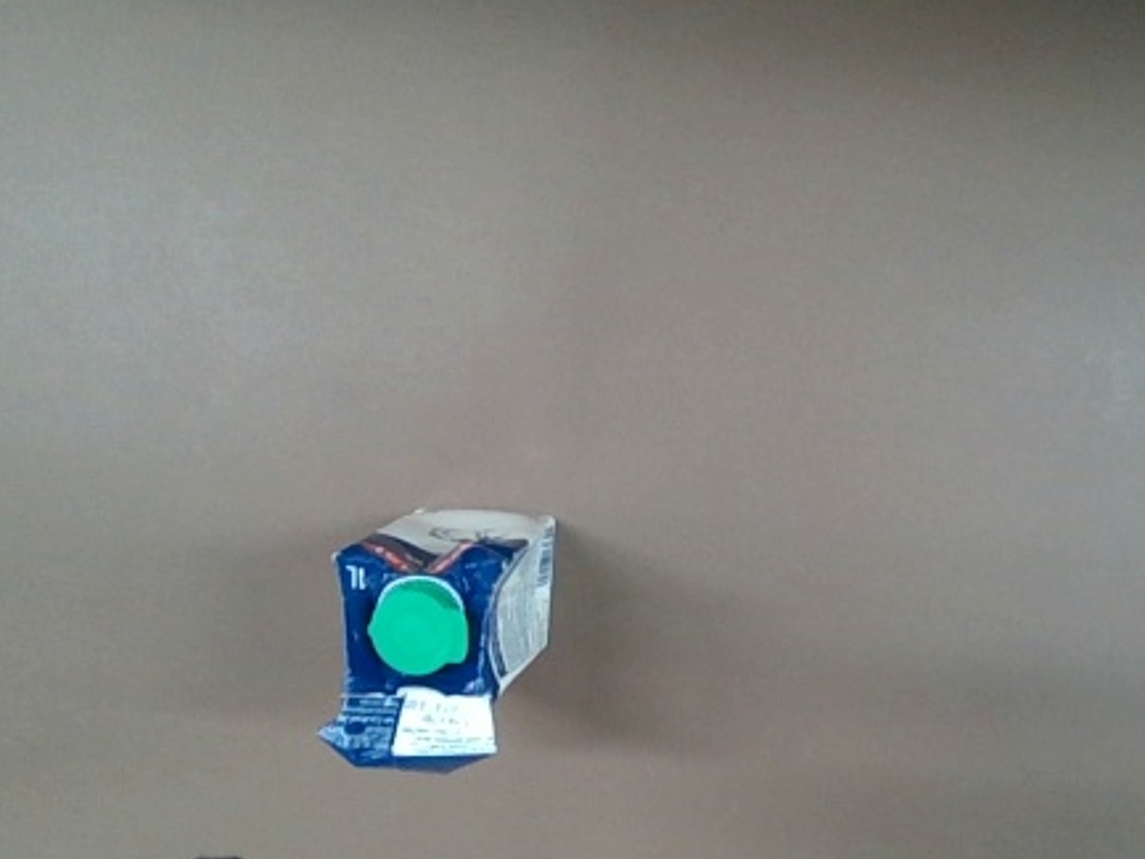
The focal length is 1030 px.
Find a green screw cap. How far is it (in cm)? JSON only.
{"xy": [416, 627], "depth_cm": 34.5}
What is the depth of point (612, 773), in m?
0.553
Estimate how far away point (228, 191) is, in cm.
52.8
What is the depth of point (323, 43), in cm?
52.1
